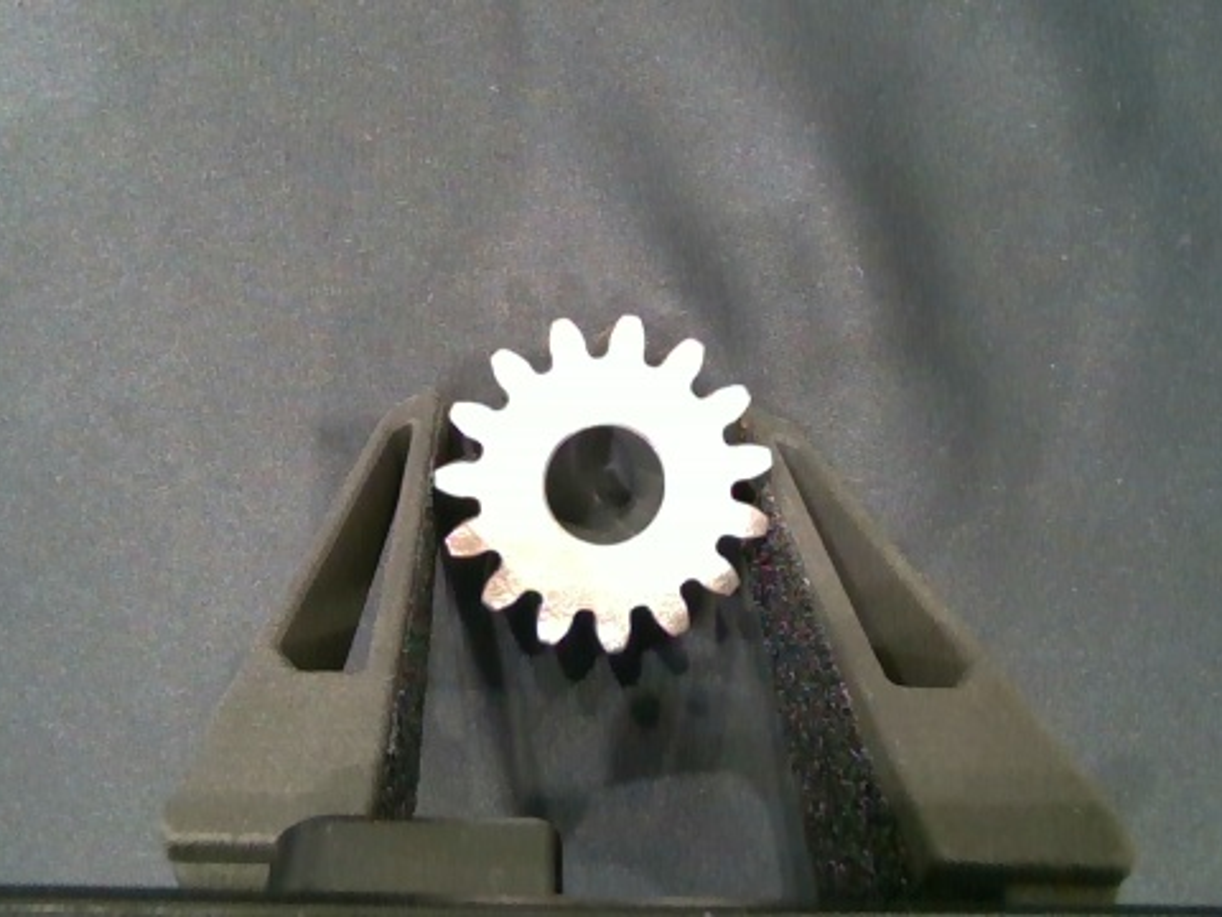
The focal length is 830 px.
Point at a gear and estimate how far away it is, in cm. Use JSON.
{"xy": [604, 472], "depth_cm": 11.8}
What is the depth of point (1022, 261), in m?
0.122
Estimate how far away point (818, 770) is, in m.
0.088
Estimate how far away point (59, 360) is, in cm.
11.7
